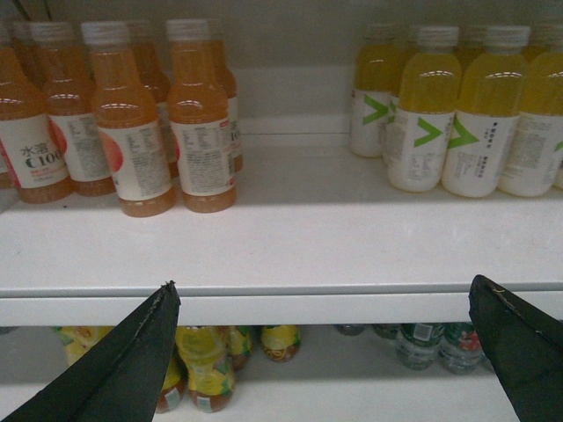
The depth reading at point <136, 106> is 35.2 centimeters.
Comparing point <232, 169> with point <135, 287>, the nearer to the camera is point <135, 287>.
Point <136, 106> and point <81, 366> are 33.6 centimeters apart.
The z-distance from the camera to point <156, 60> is 42.5 centimeters.
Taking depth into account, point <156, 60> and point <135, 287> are 28.1 centimeters apart.
